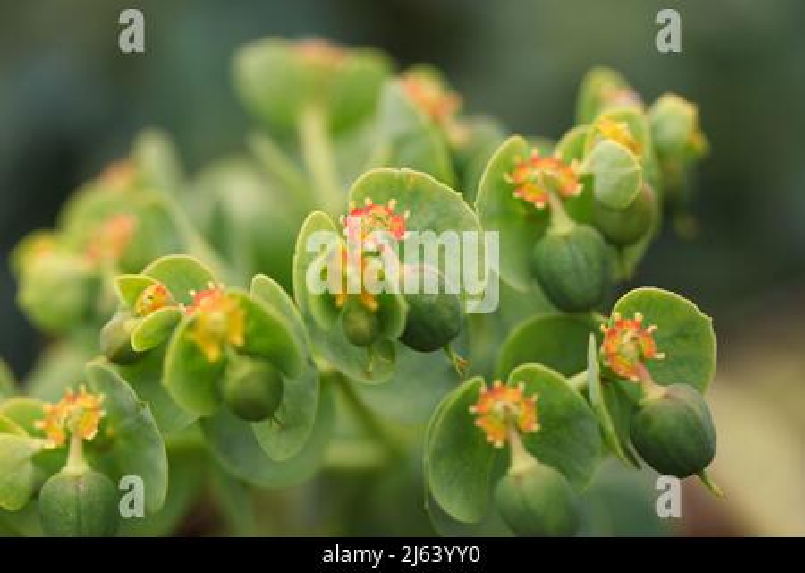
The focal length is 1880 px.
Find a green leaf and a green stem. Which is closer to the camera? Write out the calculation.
Green leaf: pixel (296, 389), depth: about 13.7 cm
Green stem: pixel (321, 158), depth: about 18.5 cm
Compare the depths: 13.7 < 18.5
Closer to the camera: green leaf
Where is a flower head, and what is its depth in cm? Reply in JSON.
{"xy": [217, 321], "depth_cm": 12.9}
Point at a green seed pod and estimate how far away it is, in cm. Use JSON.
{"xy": [675, 430], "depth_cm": 13.2}
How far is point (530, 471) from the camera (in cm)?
13.4
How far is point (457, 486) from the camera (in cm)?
14.0
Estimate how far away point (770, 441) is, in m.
0.213
